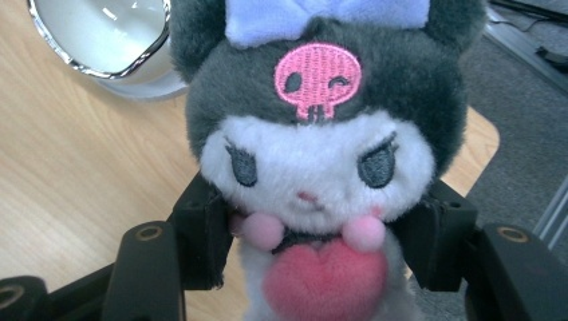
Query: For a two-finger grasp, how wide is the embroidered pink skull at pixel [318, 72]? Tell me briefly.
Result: The embroidered pink skull at pixel [318, 72]: about 1.6 cm.
